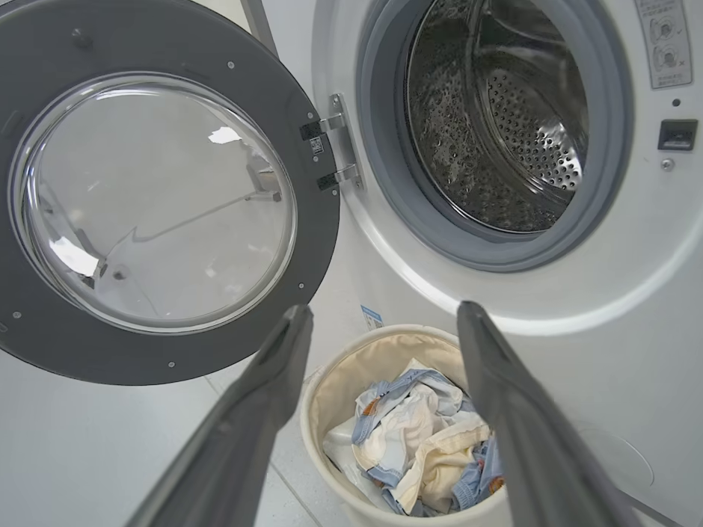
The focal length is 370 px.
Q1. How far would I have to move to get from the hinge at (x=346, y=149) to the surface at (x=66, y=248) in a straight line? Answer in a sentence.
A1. That's roughly 36.2cm.

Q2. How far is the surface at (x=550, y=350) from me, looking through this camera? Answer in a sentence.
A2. It's about 41.2cm away.

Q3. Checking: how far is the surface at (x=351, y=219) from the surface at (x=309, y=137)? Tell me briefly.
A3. Looks like 16.4cm.

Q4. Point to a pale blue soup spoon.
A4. I don't see any pale blue soup spoon in this image.

